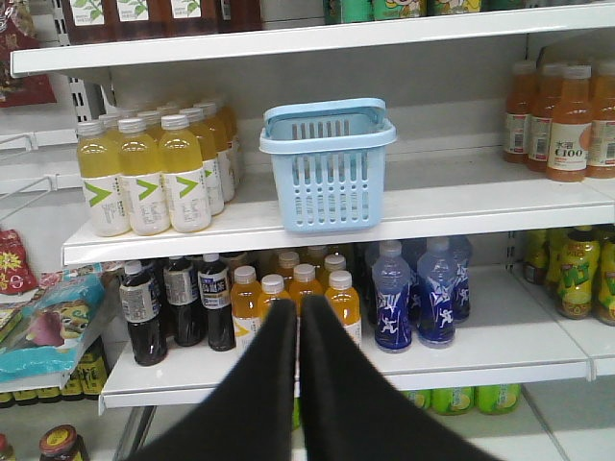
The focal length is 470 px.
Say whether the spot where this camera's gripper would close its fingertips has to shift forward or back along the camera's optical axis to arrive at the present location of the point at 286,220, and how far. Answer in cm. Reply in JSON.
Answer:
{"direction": "forward", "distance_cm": 59.9}

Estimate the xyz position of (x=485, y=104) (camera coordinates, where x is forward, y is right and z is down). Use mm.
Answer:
(1045, 417, -234)

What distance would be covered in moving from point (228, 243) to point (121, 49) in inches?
12.73

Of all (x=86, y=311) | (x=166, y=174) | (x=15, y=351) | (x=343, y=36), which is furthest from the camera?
(x=86, y=311)

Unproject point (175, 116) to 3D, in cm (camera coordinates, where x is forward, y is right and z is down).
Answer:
(72.6, -18.3, -14.4)

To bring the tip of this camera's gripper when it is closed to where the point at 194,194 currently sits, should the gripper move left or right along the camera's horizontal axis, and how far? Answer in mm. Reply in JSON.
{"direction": "left", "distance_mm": 159}

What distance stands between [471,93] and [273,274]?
1.909ft

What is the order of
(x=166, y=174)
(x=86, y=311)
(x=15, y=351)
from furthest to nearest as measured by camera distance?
(x=86, y=311) > (x=15, y=351) > (x=166, y=174)

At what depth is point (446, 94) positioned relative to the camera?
104.0cm

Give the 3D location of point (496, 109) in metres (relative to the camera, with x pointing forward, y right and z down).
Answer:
(1.048, 0.442, -0.222)

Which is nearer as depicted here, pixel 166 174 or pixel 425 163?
pixel 166 174

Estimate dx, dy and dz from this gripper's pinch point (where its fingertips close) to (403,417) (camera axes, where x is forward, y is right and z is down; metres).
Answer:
(-0.052, 0.015, 0.000)

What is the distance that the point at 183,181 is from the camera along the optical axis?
0.734 m

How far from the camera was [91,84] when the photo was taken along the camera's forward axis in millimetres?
1020

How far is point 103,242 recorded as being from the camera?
770 mm

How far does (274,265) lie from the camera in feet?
3.086

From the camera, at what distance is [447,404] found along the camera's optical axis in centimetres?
93.1

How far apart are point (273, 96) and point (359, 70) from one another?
0.194 metres

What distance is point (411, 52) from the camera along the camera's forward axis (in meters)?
1.008

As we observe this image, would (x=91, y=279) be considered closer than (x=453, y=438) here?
No

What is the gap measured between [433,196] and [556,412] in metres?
0.507

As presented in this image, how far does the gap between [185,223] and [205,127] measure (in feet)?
0.548

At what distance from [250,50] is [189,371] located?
605 millimetres

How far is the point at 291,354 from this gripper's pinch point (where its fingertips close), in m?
0.032

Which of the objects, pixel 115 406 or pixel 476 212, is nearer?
pixel 476 212

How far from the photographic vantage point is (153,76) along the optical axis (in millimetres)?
1017

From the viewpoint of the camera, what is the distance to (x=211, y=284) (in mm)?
910
